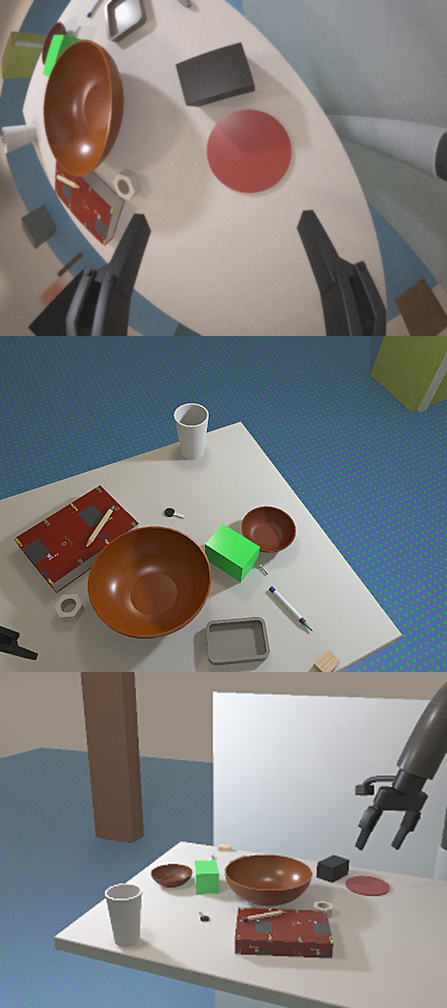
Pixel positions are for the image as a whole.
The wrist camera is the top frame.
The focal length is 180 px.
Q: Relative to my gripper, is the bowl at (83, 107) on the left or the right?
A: Easy: left.
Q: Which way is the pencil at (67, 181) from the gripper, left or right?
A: My answer: left.
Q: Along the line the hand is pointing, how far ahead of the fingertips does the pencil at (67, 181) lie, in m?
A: Estimated 0.118 m.
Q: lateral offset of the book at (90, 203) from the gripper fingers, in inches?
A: For the book at (90, 203): 9.1 in to the left.
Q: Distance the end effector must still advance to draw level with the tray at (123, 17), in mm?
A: Around 190 mm to go.
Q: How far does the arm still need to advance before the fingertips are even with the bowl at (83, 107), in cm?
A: About 17.3 cm.
